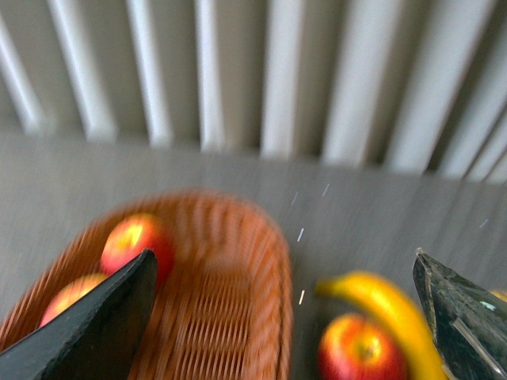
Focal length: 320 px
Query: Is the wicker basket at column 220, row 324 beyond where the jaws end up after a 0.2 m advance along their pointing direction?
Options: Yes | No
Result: No
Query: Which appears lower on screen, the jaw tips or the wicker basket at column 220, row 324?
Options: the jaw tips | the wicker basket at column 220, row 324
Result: the wicker basket at column 220, row 324
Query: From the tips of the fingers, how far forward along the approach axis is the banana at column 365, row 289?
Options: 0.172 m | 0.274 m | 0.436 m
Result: 0.172 m
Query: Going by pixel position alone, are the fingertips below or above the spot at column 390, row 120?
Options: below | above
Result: below
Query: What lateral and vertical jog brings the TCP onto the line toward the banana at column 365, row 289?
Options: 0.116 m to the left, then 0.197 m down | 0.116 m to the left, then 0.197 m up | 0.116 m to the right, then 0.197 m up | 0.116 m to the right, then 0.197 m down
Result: 0.116 m to the right, then 0.197 m down
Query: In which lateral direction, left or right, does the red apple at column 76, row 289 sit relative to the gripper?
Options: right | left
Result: left
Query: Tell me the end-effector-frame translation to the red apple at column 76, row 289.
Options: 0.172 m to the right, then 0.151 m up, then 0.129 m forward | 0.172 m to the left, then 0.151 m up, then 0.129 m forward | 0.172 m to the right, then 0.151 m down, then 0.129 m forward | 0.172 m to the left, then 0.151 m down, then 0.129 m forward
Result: 0.172 m to the left, then 0.151 m down, then 0.129 m forward
